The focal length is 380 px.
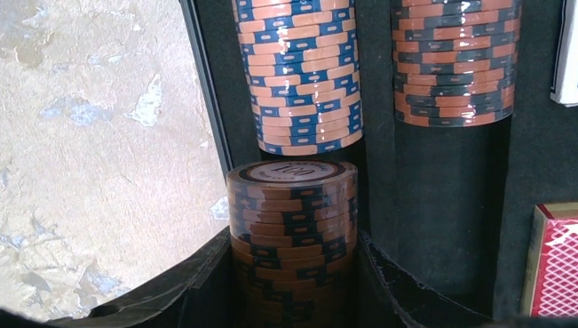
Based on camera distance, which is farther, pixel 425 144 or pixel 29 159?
pixel 29 159

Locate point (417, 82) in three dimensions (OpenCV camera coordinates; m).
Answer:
(0.041, -0.026, 0.117)

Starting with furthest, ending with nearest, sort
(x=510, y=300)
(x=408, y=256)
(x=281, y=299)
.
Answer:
(x=408, y=256)
(x=510, y=300)
(x=281, y=299)

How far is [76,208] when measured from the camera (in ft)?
0.79

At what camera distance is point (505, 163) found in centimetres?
13.6

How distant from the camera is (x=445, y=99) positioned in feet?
0.37

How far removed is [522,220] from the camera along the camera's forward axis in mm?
142

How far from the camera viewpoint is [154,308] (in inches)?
2.89

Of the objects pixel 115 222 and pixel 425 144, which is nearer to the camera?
pixel 425 144

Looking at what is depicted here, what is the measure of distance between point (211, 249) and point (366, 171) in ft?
0.21

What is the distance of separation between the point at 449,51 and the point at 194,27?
83mm

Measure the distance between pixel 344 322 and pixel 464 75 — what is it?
0.08m

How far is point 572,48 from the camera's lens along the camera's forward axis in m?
0.11

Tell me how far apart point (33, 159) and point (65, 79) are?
0.188 feet

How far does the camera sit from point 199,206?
0.746 feet

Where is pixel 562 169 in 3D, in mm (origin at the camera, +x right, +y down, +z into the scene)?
(100, 2, 131)

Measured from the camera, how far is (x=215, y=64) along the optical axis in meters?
0.14

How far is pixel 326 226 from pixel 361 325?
0.110ft

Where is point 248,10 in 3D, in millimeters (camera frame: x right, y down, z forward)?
(-12, -46, 115)

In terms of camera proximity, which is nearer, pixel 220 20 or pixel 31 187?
pixel 220 20

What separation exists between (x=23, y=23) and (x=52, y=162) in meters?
0.07

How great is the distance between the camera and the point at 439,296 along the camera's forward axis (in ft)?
0.26

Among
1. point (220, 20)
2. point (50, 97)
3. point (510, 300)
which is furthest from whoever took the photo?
point (50, 97)
